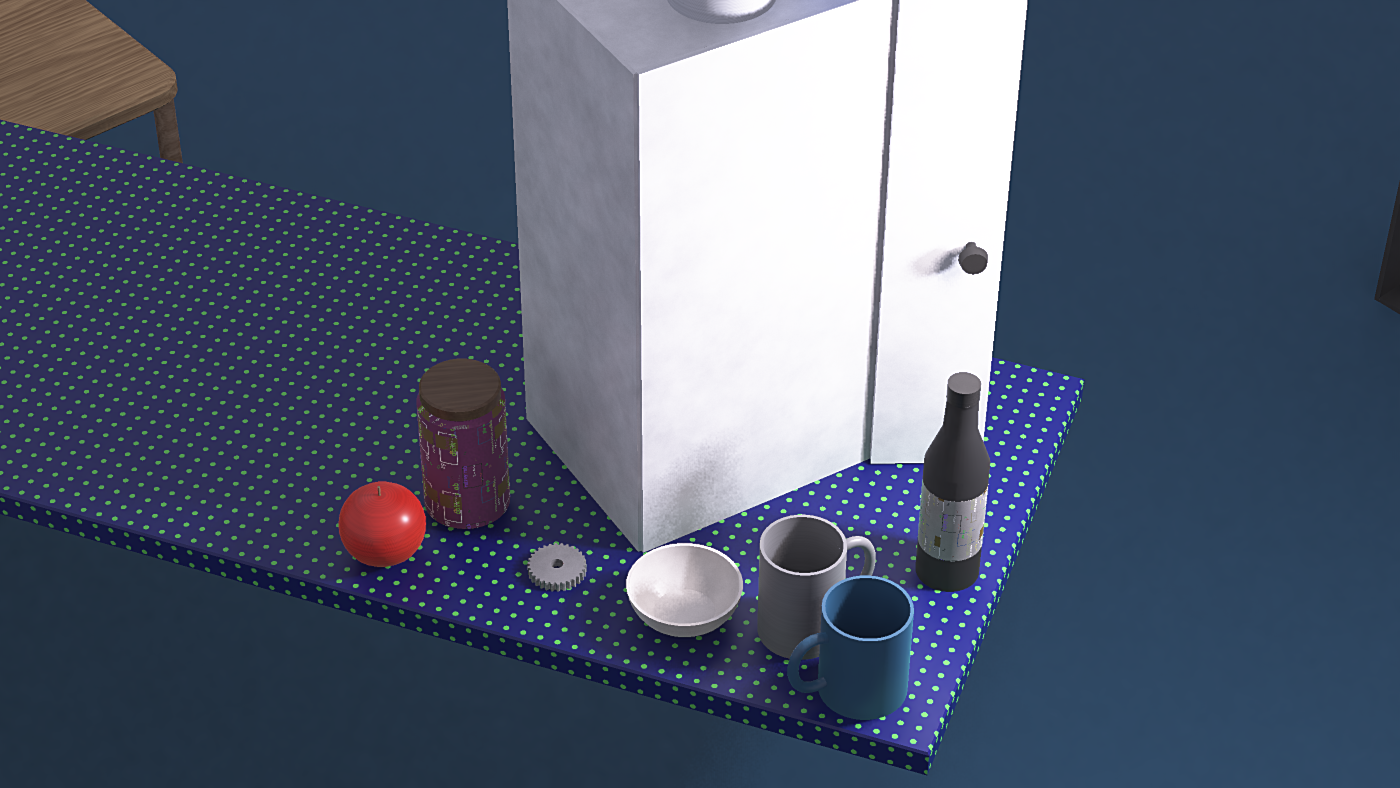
Q1. The mug at 800,578 vs pixel 441,216, which is nearer the lens?
Options: pixel 441,216 | the mug at 800,578
A1. the mug at 800,578

Q2. Give me the direct distance from pixel 214,401 to the jar at 463,443.
Options: 0.35m | 0.63m | 0.19m
A2. 0.35m

Q3. From where this photo was taken, how far away is the bottle at 954,493?
Options: 1.56m | 0.61m | 2.49m | 0.98m
A3. 2.49m

Q4. distance camera the jar at 463,443
Options: 2.55m | 1.46m
A4. 2.55m

Q5. distance camera pixel 648,527
Options: 1.64m | 2.59m
A5. 2.59m

Q6. Where along the depth axis is pixel 347,530, counting from the camera?
Options: 15.86m | 8.63m | 2.56m | 4.70m
A6. 2.56m

Q7. For this image, determine the depth of pixel 753,395.
Options: 4.33m | 0.90m | 2.56m | 1.52m
A7. 2.56m

Q8. depth from camera for pixel 1353,88
Options: 4.37m | 6.50m
A8. 4.37m

